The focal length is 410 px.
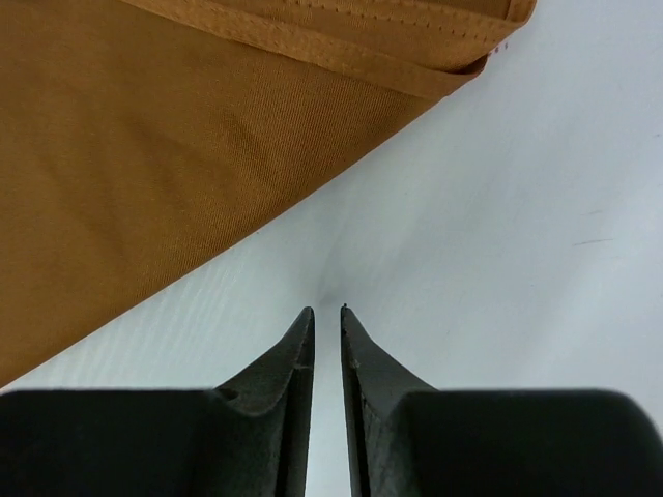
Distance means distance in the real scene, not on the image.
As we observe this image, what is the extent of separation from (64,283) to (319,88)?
10.5 cm

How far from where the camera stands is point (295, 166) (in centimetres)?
13.7

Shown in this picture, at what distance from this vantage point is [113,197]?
0.413 ft

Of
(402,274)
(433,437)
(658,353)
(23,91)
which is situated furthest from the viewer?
(658,353)

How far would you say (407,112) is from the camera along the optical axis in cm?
13.4

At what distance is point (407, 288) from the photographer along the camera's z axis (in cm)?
16.8

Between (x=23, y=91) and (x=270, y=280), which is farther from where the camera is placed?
(x=270, y=280)

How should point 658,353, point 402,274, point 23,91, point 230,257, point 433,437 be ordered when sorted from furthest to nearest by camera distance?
point 658,353 > point 402,274 > point 230,257 > point 23,91 > point 433,437

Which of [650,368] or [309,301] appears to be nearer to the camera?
[309,301]

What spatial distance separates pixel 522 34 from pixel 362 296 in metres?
0.114

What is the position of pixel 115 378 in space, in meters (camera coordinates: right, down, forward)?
(-0.079, 0.048, 0.149)

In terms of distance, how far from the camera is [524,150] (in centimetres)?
16.1

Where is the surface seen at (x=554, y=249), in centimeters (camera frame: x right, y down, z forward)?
(10.2, 0.0, 18.1)

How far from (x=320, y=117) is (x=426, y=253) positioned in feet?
0.228

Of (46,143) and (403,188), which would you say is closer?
(46,143)

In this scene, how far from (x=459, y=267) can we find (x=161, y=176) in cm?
12.1

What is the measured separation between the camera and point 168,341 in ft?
0.490

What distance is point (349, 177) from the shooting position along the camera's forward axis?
0.146 metres

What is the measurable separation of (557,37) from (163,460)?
17.9 cm

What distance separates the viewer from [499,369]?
0.198m

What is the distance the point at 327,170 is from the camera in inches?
5.46

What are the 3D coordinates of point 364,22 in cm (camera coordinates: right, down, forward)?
(1.1, -7.0, 12.3)

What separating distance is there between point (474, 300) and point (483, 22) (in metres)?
0.111
